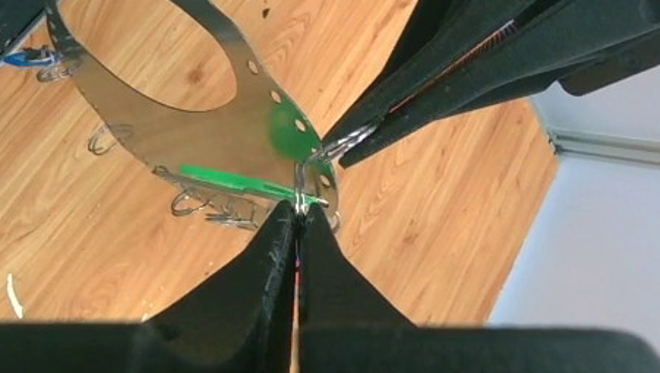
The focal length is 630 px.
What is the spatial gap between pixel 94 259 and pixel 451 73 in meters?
0.392

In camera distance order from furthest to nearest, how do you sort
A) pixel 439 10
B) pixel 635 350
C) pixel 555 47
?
pixel 439 10, pixel 555 47, pixel 635 350

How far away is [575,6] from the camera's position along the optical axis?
0.443ft

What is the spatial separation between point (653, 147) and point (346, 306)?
96.8 cm

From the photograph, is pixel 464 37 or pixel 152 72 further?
pixel 152 72

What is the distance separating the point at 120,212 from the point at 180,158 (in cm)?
32.7

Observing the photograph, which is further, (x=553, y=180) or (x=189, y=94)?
(x=553, y=180)

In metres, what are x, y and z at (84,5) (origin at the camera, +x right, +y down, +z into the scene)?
(-0.173, -0.128, 0.430)

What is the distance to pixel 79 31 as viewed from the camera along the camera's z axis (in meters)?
0.431

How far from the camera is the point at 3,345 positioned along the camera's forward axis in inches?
1.31

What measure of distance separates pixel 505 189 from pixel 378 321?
2.772ft

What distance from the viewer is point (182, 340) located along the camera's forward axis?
0.236 feet

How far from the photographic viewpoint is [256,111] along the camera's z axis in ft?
0.534

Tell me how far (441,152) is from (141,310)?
407 millimetres

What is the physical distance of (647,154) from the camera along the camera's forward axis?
934 mm

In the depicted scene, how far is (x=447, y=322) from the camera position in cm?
83.8

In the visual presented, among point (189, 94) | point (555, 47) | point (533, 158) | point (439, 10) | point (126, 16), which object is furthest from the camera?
point (533, 158)

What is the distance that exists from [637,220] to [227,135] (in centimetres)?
87.3

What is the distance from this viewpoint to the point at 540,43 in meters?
0.140

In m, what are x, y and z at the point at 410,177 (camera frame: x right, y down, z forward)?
(0.092, -0.012, 0.728)

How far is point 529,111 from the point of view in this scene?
899mm

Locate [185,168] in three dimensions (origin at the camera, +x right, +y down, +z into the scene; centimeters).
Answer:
(-4.1, -0.5, 17.6)

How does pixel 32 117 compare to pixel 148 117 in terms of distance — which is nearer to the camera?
pixel 148 117
